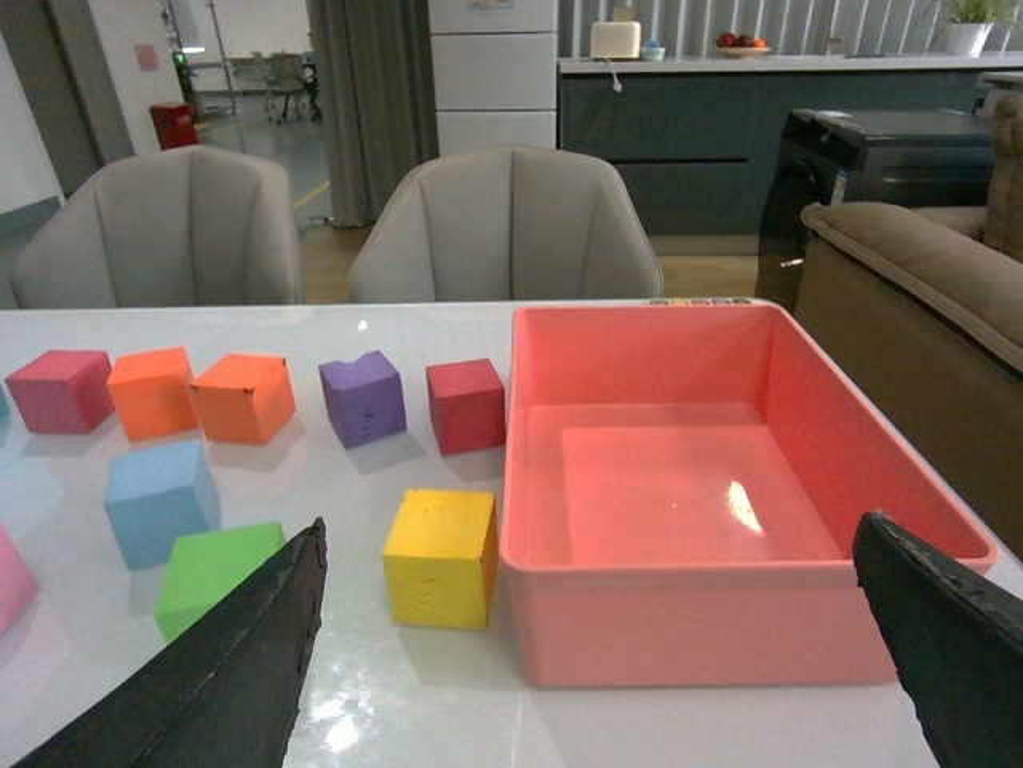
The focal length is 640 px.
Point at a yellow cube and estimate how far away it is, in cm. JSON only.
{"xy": [441, 543], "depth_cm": 38.0}
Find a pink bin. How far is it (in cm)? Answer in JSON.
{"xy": [697, 460], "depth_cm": 54.8}
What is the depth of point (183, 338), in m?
0.801
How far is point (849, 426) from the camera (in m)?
0.446
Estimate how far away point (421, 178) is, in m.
1.039
